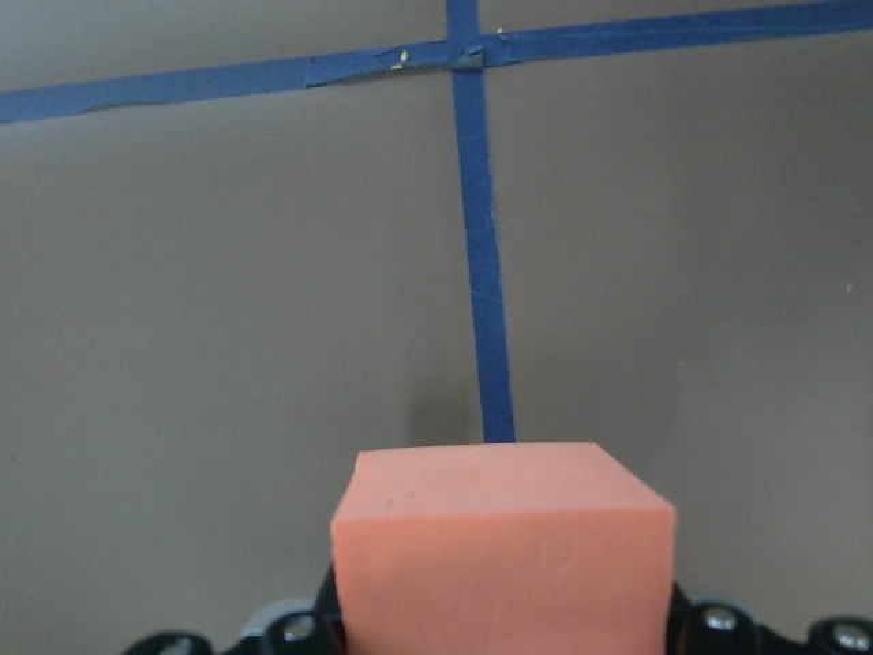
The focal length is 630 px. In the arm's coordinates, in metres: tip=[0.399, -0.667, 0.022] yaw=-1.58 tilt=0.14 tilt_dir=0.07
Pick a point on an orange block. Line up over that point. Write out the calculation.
Orange block: at (495, 549)
Going straight down, the gripper lands at: (486, 557)
Offset right in the picture ≈ 0.000 m
Offset up in the picture ≈ 0.017 m
Picture right, in the arm's axes = (cos(yaw), sin(yaw)) = (cos(-1.58), sin(-1.58)) = (-0.009, -1.000)
Picture up, in the arm's axes = (-sin(yaw), cos(yaw)) = (1.000, -0.009)
Move = offset right · picture right + offset up · picture up = 0.000 · (-0.009, -1.000) + 0.017 · (1.000, -0.009) = (0.017, 0.000) m
New position = tip + move = (0.399, -0.667) + (0.017, 0.000) = (0.416, -0.667) m
Distance to move = √(0.017² + 0.000²) = 0.017 m
Already lined up (within 0.02 m)? 0.017 < 0.02, so yes
